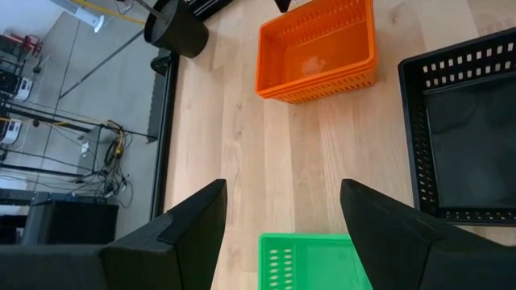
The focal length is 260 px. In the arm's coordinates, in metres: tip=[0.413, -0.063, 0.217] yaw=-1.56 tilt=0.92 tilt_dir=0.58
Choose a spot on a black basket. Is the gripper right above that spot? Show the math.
Black basket: at (472, 141)
Spot straight below the gripper: (389, 228)
Gap right in the picture: about 0.089 m
Gap up in the picture: about 0.077 m
Picture right, in the arm's axes = (cos(yaw), sin(yaw)) = (cos(-1.56), sin(-1.56)) = (0.011, -1.000)
Picture up, in the arm's axes = (-sin(yaw), cos(yaw)) = (1.000, 0.011)
Move = gap right * picture right + gap up * picture up = 0.089 * (0.011, -1.000) + 0.077 * (1.000, 0.011) = (0.078, -0.088) m
New position = tip + move = (0.413, -0.063) + (0.078, -0.088) = (0.491, -0.151) m
Distance to move = sqrt(0.078^2 + (-0.088)^2) = 0.118 m
Lined up (within 0.02 m)? 0.118 >= 0.02, so no
